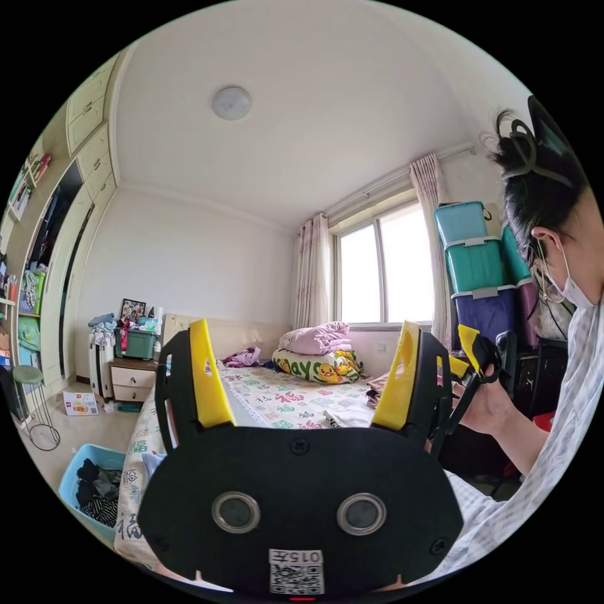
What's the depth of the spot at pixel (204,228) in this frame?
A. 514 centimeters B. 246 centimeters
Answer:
B. 246 centimeters
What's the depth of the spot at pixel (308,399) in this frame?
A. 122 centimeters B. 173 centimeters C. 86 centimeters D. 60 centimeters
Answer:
A. 122 centimeters
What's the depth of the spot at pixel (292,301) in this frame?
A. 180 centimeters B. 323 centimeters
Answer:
B. 323 centimeters
